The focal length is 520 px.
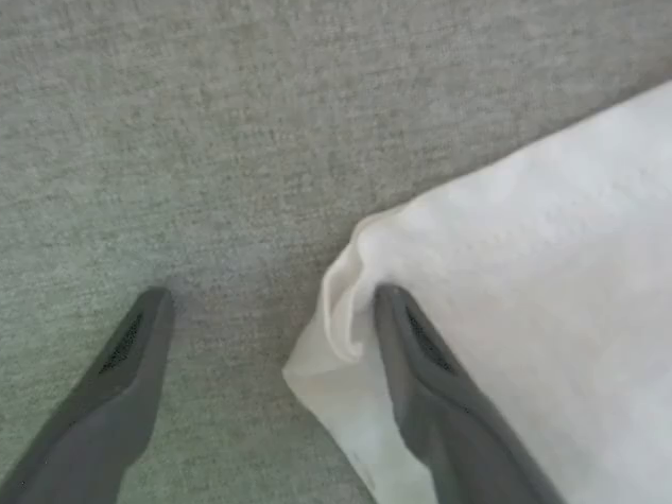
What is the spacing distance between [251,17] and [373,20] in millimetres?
20

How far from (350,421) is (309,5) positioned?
2.98 inches

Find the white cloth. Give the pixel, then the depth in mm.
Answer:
[638, 328], 106 mm

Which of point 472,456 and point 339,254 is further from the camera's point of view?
point 339,254

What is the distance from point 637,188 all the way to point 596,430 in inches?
1.87

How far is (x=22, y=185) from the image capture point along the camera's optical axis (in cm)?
8.3

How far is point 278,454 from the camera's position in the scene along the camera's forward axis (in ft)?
0.335

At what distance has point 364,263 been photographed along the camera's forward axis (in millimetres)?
96

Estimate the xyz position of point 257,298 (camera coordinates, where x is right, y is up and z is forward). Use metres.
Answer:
(-0.014, -0.008, 0.094)

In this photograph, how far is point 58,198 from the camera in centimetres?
8.5

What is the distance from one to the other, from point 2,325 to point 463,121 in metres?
0.091

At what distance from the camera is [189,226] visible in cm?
8.9

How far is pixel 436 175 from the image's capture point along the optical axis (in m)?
0.095

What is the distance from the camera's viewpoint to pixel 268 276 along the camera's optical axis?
0.307ft

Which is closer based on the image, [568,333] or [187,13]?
[187,13]

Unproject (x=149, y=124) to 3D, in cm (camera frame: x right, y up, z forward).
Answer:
(-3.2, 2.2, 8.5)

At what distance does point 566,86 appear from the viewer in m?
0.095
